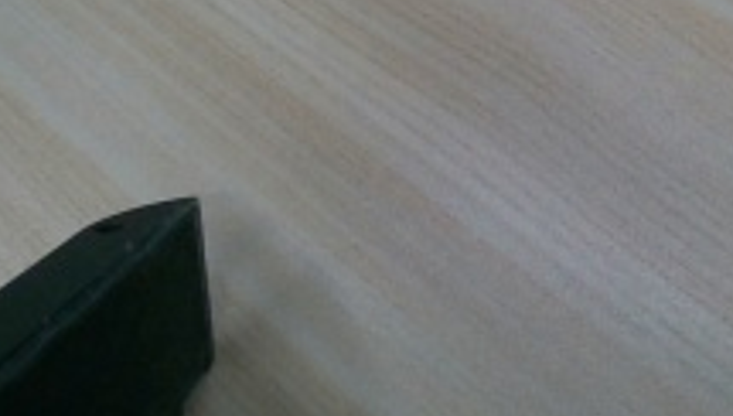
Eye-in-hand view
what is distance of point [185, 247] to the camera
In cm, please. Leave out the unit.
7.9
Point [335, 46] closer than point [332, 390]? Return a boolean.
False
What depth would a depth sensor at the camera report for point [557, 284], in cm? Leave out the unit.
10.0
